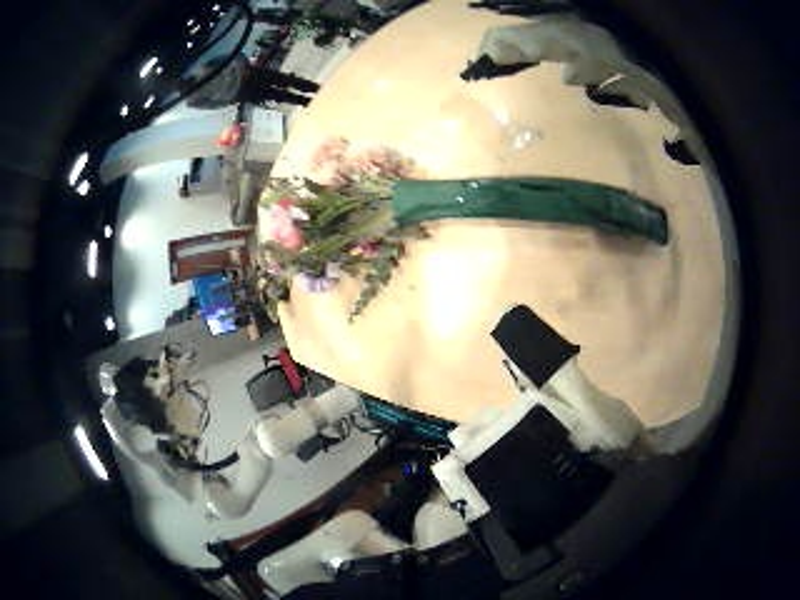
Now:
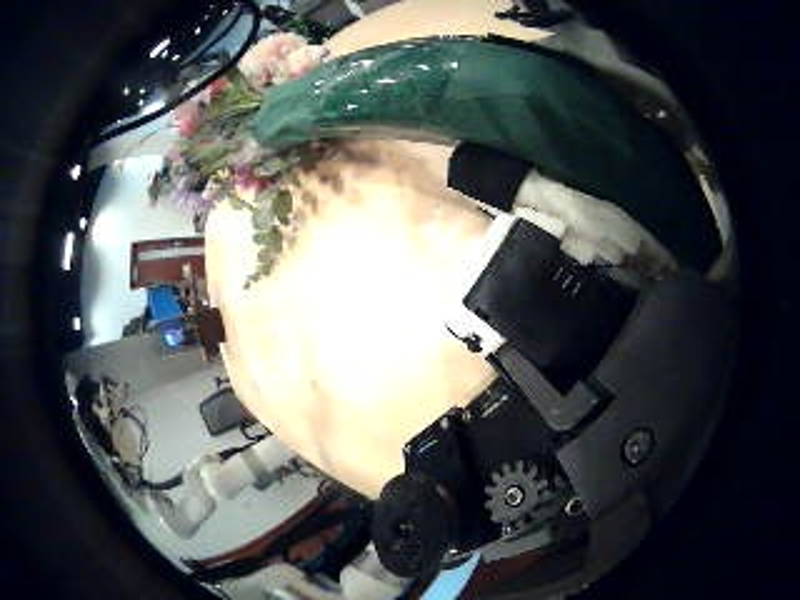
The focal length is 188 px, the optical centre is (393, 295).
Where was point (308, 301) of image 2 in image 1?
hidden
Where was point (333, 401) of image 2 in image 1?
[433, 297]
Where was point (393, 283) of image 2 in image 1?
hidden
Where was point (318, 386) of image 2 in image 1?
[417, 288]
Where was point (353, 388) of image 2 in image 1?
[458, 273]
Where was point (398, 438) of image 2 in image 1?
[499, 312]
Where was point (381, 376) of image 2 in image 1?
[486, 250]
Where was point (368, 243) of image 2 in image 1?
[470, 156]
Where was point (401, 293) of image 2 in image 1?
hidden
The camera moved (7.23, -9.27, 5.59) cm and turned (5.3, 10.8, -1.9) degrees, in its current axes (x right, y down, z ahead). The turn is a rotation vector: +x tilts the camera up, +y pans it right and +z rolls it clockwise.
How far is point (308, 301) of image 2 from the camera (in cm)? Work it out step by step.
Same point in image 1: hidden, so can't triangulate
Depth by eye ≈ 18.2 cm
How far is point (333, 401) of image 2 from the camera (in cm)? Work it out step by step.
Same point in image 1: (433, 297)
Lens distortion: too large to triangulate
Depth by eye ≈ 18.9 cm
